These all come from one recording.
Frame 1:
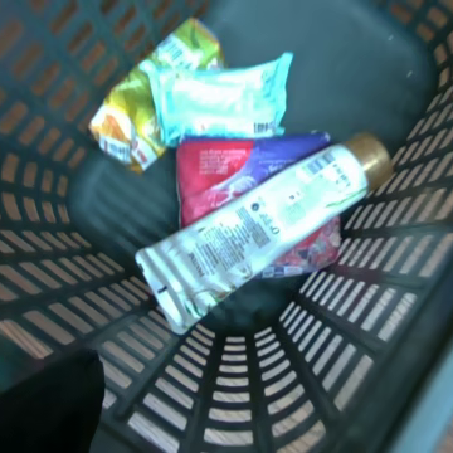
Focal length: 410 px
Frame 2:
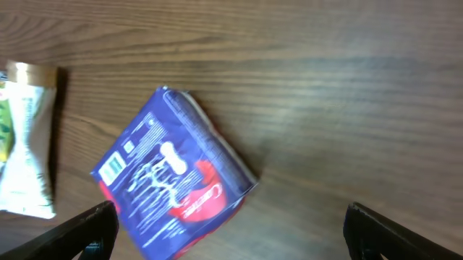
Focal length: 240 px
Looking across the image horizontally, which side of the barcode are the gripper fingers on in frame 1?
left
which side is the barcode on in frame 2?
left
